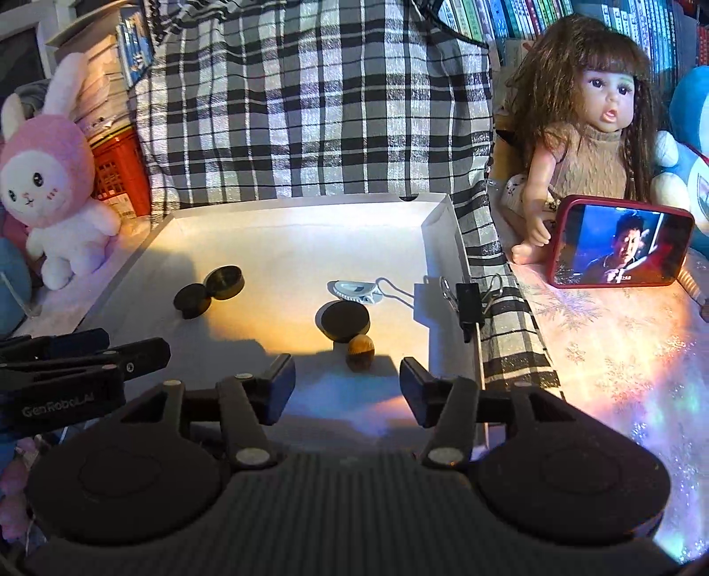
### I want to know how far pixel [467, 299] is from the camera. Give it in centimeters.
About 19.4 centimetres

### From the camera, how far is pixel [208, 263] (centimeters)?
About 30.3 centimetres

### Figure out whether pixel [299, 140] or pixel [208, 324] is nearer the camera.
Pixel [208, 324]

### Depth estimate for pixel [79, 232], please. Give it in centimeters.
About 32.9 centimetres

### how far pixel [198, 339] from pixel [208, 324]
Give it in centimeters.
About 1.6 centimetres

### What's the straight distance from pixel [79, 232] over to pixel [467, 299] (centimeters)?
About 46.1 centimetres

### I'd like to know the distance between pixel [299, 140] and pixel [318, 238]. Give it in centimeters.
About 10.4 centimetres

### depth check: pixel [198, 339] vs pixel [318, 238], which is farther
Pixel [318, 238]

